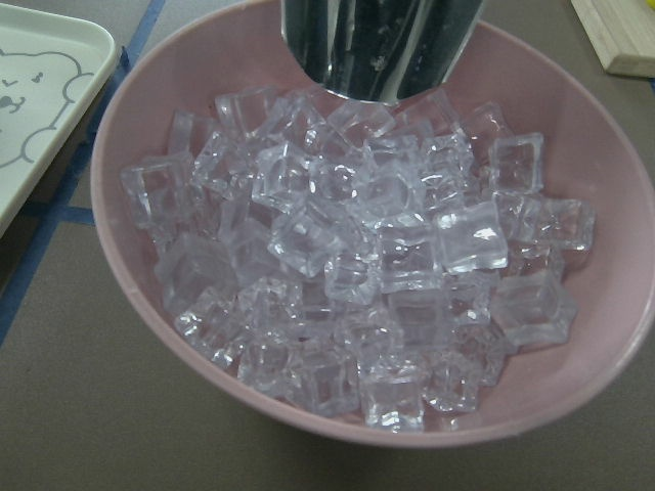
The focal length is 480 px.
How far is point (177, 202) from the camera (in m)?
0.179
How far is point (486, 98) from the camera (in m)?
0.237
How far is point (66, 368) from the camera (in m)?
0.214
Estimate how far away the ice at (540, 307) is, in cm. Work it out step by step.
True span ≈ 3.2 cm
Edge pixels: (491, 311), (575, 305)
Apparent span = √((575 − 491)² + (311 − 305)²) = 84 px
Distance from the camera = focal length × true span / apparent span = 480 × 3.2 / 84 = 18.3 cm
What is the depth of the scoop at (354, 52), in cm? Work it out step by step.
True span ≈ 5.7 cm
Edge pixels: (291, 52), (462, 52)
Apparent span = 462 − 291 = 171 px
Distance from the camera = focal length × true span / apparent span = 480 × 5.7 / 171 = 16.0 cm
